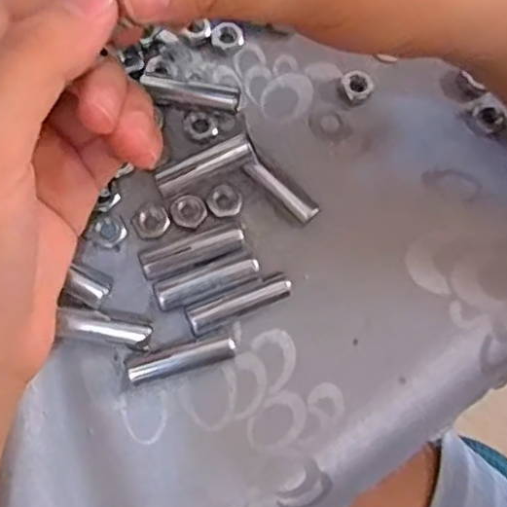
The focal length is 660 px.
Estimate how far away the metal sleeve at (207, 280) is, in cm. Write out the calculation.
Opposite edges: (157, 305), (258, 262)
True size ≈ 4.1 cm
Apparent size = √((258 − 157)² + (305 − 262)²) = 110 px
Distance from the camera = focal length × true size ÷ apparent size = 660 × 4.1 ÷ 110 = 24.6 cm
